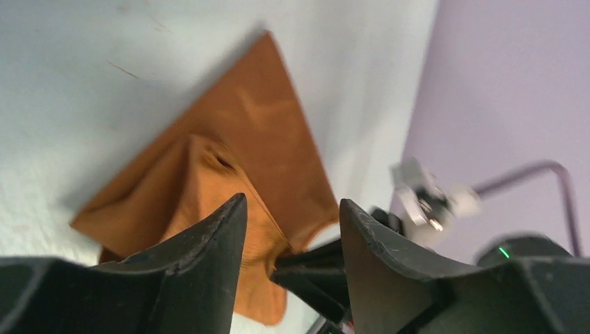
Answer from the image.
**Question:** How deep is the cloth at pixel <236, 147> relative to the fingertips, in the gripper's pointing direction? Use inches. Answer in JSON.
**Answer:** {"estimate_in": 2.3}

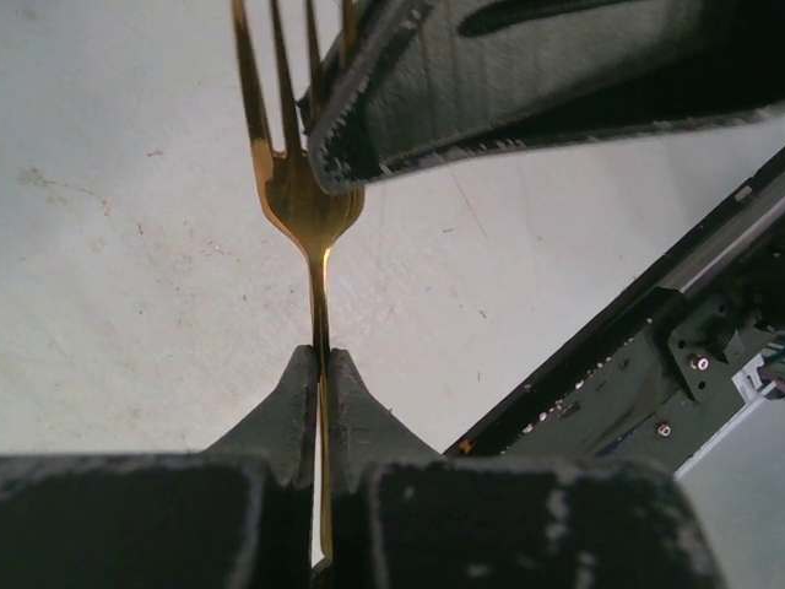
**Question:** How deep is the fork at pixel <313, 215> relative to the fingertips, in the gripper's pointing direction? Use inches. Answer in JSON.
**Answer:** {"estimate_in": 0.4}

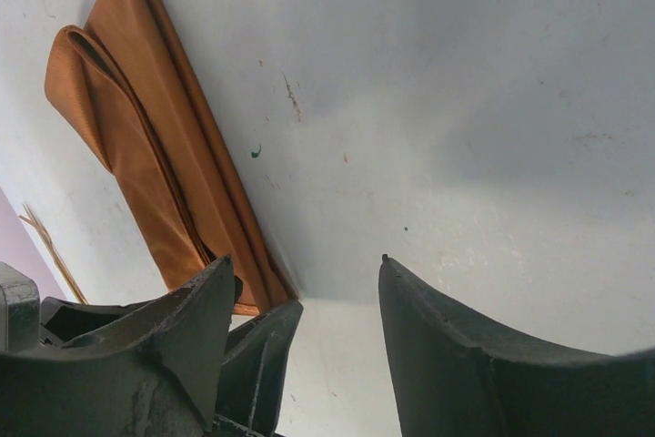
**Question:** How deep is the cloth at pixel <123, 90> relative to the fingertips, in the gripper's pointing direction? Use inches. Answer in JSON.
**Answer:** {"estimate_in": 6.1}

